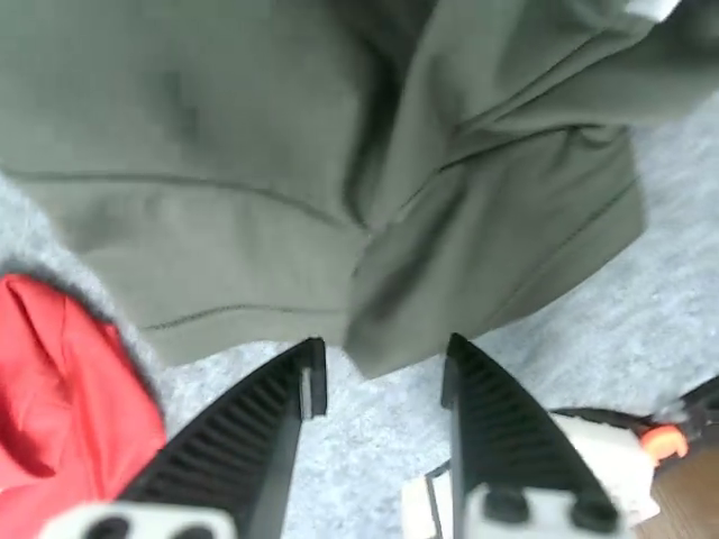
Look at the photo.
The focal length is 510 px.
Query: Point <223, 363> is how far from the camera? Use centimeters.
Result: approx. 21.0 centimeters
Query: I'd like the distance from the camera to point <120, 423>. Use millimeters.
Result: approx. 195 millimeters
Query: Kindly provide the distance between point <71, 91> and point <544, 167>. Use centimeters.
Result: approx. 14.9 centimeters
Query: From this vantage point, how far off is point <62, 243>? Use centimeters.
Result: approx. 17.1 centimeters
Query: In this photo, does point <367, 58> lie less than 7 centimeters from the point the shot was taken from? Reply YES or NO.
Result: NO
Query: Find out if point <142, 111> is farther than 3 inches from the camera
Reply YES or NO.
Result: YES
